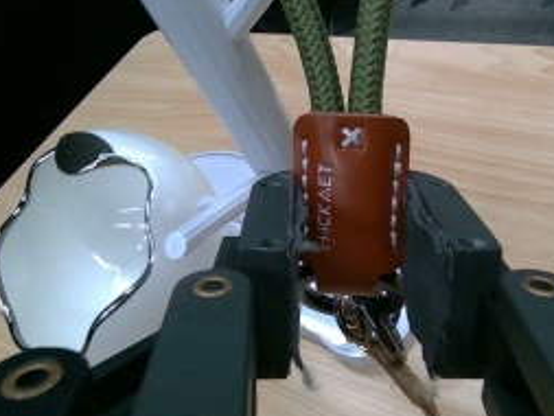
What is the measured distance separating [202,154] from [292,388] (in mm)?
193

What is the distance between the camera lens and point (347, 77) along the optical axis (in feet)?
1.274

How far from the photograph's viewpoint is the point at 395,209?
8.9 cm

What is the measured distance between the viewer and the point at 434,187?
9.1 cm

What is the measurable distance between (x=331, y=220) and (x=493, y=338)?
34mm

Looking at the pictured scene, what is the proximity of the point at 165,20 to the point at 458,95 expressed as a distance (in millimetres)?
266

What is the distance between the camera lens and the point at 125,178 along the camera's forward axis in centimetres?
30.1

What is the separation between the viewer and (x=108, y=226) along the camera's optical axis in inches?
12.45

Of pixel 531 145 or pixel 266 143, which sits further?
pixel 531 145

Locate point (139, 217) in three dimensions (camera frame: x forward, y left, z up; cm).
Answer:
(30.4, 8.5, -0.6)

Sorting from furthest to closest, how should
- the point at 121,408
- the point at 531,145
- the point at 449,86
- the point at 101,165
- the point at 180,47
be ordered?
1. the point at 449,86
2. the point at 531,145
3. the point at 101,165
4. the point at 180,47
5. the point at 121,408

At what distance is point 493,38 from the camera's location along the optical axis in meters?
1.243

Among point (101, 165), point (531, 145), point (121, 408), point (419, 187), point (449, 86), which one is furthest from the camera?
point (449, 86)

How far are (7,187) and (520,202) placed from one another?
472mm

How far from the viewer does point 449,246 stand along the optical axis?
73 millimetres

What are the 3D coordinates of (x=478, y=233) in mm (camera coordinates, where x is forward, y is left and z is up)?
(75, -33, -4)

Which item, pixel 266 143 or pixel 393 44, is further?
pixel 393 44

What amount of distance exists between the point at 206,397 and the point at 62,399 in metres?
0.018

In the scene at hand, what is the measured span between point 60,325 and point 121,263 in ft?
0.167

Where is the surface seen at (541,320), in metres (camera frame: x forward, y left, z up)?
(0.061, -0.035, -0.015)

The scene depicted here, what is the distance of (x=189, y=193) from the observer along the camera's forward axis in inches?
9.80

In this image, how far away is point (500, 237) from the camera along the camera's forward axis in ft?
0.849

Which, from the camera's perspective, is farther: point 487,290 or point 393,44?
point 393,44
